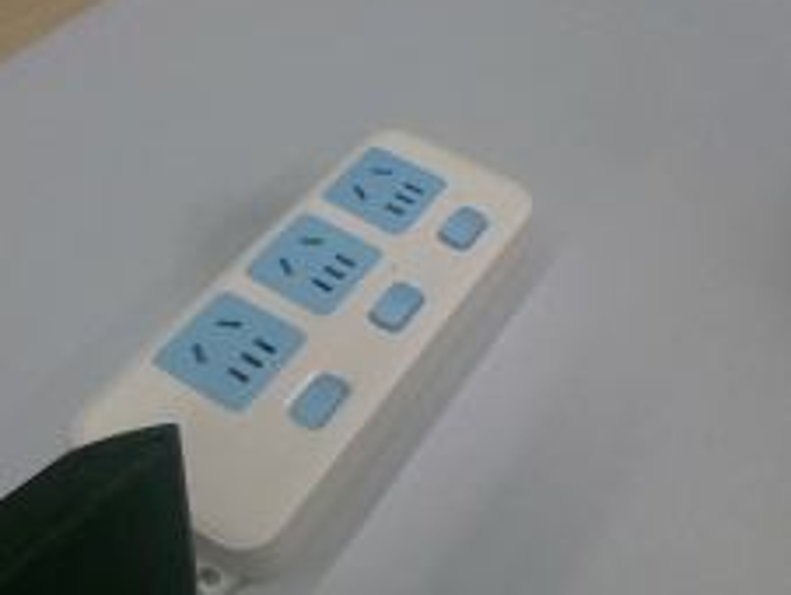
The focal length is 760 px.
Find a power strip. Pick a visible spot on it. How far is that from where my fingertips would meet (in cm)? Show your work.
Where the fingertips would meet: at (554, 449), depth ≈ 11.4 cm
Power strip: at (285, 369), depth ≈ 23.2 cm
Forward = object depth − fingertip depth = 23.2 − 11.4 = 11.8 cm
Right of the fingertips ≈ -7.2 cm
Down from the fingertips ≈ -1.7 cm
Straight-line distance = √(forward² + right² + down²) = √(11.8² + (-7.2)² + (-1.7)²) = 13.9 cm
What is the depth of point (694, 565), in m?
0.245
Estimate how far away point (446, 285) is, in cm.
25.5
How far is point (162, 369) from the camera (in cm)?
22.7
